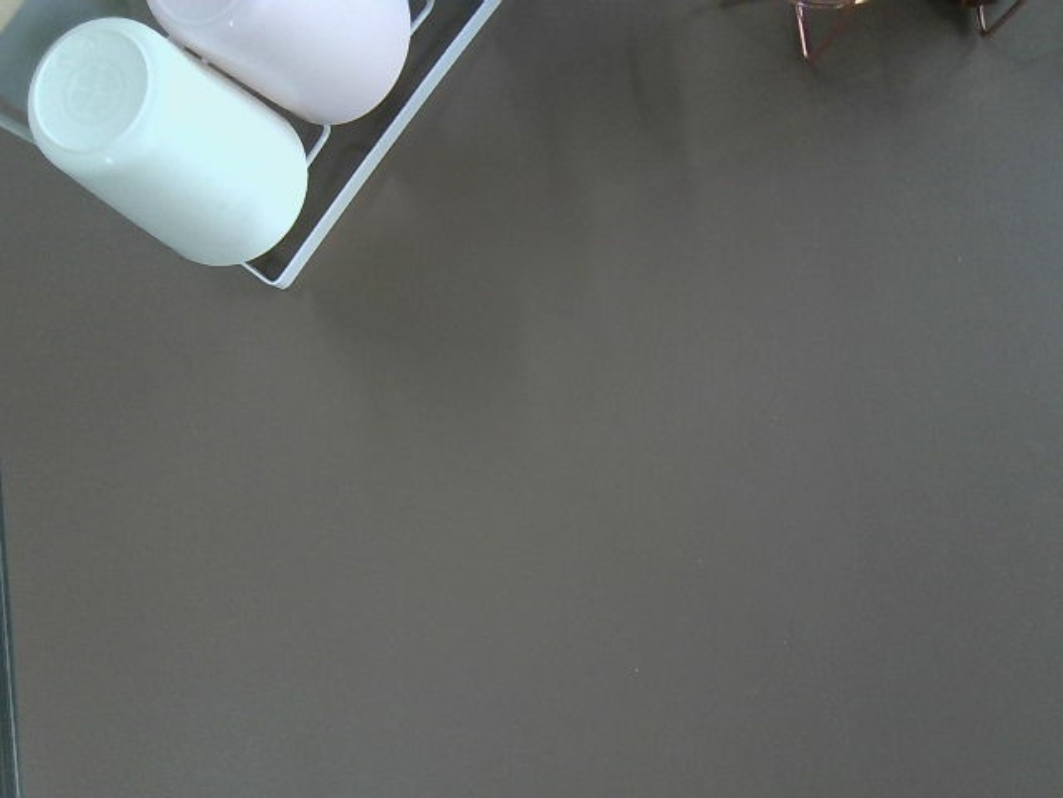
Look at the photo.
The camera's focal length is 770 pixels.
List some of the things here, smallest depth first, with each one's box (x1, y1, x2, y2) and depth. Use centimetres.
white cup: [28, 18, 307, 266], 26.6 cm
white cup: [148, 0, 410, 123], 28.1 cm
white dish rack: [0, 0, 502, 289], 40.0 cm

